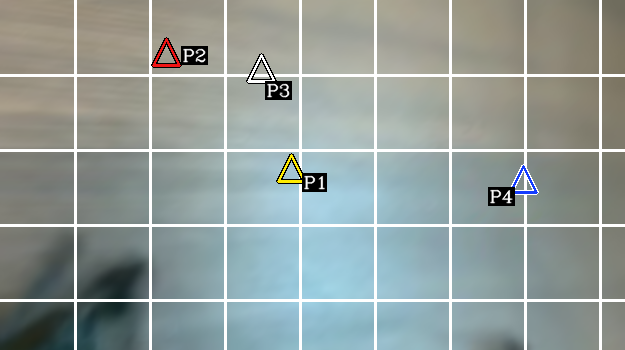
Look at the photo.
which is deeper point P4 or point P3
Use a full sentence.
When point P4 and point P3 are compared by camera distance, the farther is point P4.
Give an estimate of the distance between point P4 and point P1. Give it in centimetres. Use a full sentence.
The segment joining point P4 and point P1 has a length of 16.2 cm.
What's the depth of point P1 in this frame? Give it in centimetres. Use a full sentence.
Seen from the camera, point P1 lies at a depth of 31.7 cm.
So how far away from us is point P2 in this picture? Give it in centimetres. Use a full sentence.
Measured from the camera, point P2 is 28.3 cm away.
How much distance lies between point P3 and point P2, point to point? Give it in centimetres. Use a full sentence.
Between point P3 and point P2, the distance is 4.2 cm.
